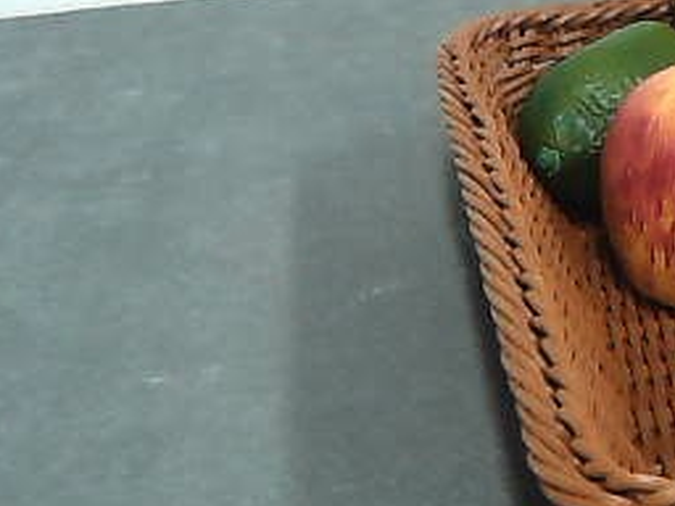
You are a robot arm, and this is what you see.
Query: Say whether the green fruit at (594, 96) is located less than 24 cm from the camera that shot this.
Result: No.
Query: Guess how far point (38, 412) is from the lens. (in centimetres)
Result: 37.4
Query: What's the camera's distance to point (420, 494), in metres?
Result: 0.317
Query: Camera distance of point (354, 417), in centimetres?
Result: 35.1
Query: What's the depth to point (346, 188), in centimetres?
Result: 48.5
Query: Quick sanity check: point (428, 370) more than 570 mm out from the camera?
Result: No.
